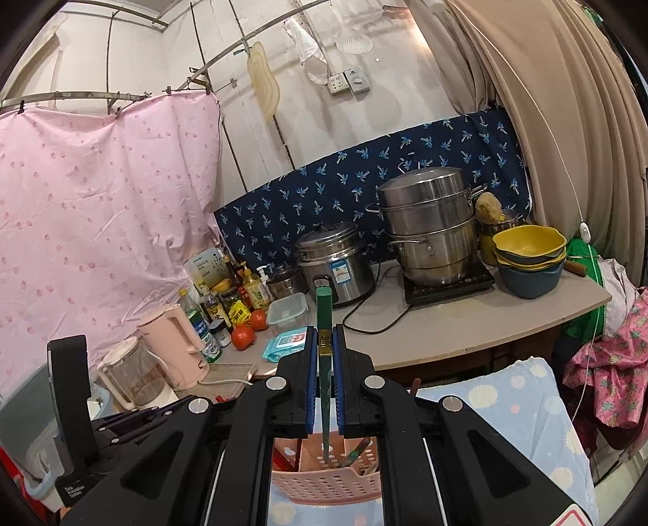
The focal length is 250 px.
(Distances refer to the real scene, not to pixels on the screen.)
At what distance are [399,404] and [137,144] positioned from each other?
121.3 cm

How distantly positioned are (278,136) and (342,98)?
13.90 inches

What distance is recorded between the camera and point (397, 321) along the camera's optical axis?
0.679 metres

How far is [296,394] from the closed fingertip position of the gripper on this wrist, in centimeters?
5.5

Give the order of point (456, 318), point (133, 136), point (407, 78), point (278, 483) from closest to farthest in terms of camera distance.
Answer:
point (278, 483) → point (456, 318) → point (133, 136) → point (407, 78)

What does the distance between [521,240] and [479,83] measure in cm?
66.1

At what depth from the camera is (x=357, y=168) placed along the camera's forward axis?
94.0 centimetres

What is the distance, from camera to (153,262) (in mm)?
813

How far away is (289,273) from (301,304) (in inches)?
10.36

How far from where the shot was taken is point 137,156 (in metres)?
0.753

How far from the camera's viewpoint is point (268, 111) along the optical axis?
814mm

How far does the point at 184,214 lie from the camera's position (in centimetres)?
97.4

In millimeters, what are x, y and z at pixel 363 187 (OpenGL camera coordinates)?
(152, 342, -964)

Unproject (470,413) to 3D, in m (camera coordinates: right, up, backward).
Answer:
(0.043, -0.042, -0.057)

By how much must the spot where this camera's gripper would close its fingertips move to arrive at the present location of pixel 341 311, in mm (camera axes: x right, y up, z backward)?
(53, -99, -721)

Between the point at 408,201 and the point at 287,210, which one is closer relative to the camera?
the point at 408,201

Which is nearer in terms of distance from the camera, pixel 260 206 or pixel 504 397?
pixel 504 397

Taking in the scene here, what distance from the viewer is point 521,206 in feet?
2.337

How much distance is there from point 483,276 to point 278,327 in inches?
25.99

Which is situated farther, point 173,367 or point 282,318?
point 282,318

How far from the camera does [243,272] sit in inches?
42.57

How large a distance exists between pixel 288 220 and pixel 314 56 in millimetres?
726

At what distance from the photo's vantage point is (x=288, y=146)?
3.512 ft

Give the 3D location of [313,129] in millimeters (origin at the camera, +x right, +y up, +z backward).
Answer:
(-56, 652, -1019)

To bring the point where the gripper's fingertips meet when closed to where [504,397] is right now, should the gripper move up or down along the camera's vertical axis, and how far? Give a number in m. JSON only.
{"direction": "down", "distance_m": 0.201}

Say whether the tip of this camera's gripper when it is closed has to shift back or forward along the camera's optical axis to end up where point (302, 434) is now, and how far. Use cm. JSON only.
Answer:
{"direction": "back", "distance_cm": 6.5}

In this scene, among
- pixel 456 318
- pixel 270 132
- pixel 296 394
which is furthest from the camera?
pixel 270 132
